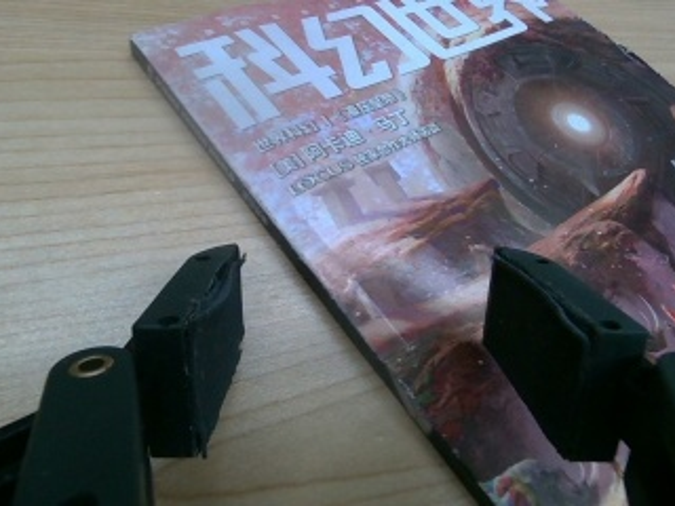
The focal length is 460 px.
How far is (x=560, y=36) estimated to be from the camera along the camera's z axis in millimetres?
205

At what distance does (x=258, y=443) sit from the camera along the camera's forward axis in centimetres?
9.5

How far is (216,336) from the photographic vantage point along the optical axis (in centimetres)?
7.4

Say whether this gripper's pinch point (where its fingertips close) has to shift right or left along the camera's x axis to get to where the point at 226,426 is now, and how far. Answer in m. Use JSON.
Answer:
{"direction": "left", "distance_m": 0.029}

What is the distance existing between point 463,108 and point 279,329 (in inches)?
4.12

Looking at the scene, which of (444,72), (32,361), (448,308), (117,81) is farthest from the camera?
(444,72)

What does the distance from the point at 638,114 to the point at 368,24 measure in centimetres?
11.3

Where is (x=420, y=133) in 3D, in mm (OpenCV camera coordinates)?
(27, -39, 150)

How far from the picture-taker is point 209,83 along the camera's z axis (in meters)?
0.139

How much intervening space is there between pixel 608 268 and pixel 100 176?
146 mm

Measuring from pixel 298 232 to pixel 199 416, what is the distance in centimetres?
6.1

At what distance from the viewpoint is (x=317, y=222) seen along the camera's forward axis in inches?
4.79

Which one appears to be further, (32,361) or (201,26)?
(201,26)

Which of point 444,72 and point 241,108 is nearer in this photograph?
point 241,108

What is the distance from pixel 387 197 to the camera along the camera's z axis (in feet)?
0.432

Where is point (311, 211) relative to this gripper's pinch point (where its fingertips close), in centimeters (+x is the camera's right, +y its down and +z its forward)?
(-1.3, -1.9, 0.9)

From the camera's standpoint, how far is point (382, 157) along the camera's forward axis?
140mm

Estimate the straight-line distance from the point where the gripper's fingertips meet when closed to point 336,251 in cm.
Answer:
1.1

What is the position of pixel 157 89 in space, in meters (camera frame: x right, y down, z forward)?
(-0.057, -0.052, 0.142)

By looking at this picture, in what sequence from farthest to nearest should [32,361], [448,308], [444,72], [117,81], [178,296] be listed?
[444,72]
[117,81]
[448,308]
[32,361]
[178,296]

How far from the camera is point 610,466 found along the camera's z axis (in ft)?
0.318

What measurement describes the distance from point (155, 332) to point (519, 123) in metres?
0.149

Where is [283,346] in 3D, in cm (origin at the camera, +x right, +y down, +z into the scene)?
(-1.3, 2.2, 10.8)

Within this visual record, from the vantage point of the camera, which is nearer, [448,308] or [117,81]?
[448,308]

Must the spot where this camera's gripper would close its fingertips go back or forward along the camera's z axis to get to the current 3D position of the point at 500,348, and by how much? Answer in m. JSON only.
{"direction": "back", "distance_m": 0.022}

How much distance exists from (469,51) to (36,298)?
17.1cm

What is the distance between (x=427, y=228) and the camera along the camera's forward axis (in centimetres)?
12.9
